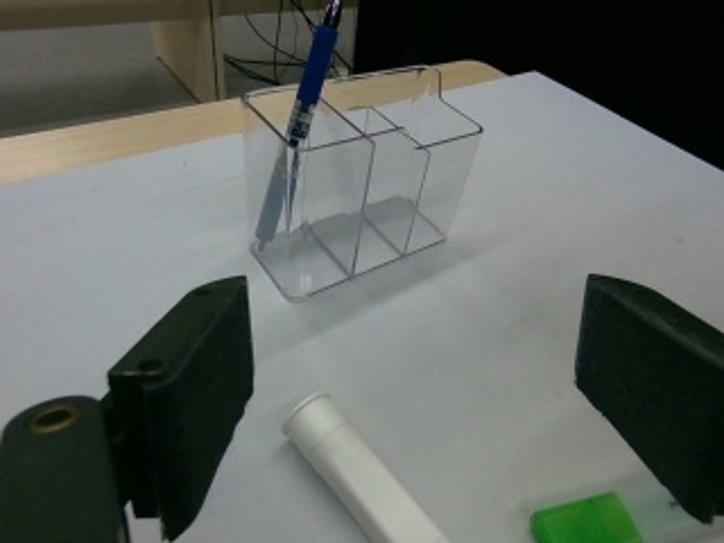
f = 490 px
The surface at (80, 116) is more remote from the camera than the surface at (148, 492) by 63.3 inches.
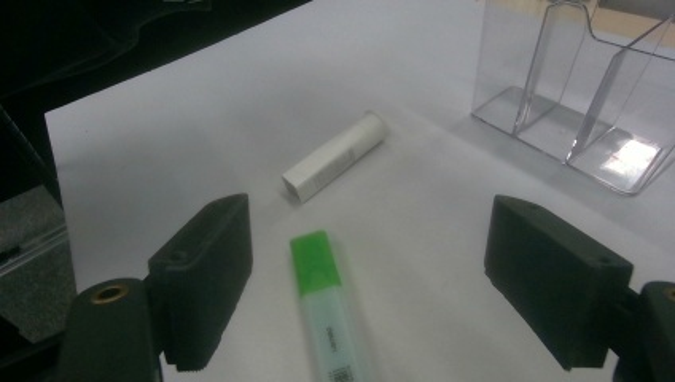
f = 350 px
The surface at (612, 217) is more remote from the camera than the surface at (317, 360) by 1.6 inches.
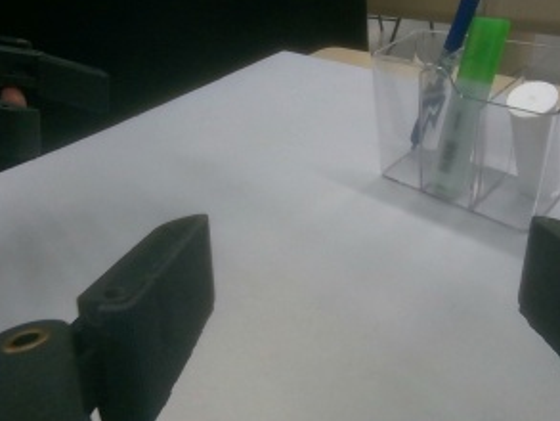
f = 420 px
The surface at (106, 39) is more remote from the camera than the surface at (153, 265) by 31.6 inches.
